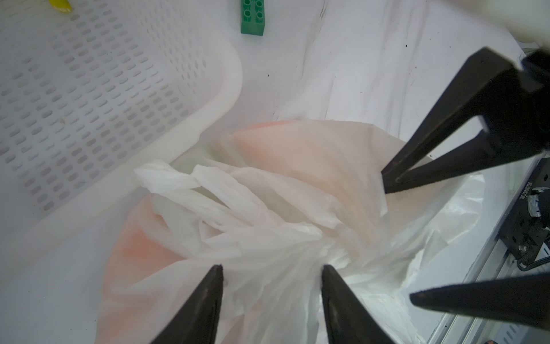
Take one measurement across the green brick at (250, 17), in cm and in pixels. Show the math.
Physical span: about 3.0 cm
Opposite edges: (241, 18), (264, 17)
Span in pixels = sqrt((264 - 241)^2 + (18 - 17)^2) = 23 px
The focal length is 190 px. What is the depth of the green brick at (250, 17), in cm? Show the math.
Distance from the camera = focal length * physical span / span in pixels = 190 * 3.0 / 23 = 24.8 cm
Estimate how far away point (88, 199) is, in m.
0.12
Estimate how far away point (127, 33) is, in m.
0.23
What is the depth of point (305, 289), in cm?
9.3
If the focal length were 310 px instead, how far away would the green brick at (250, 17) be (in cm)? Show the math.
Distance from the camera = focal length * physical span / span in pixels = 310 * 3.0 / 23 = 40.4 cm
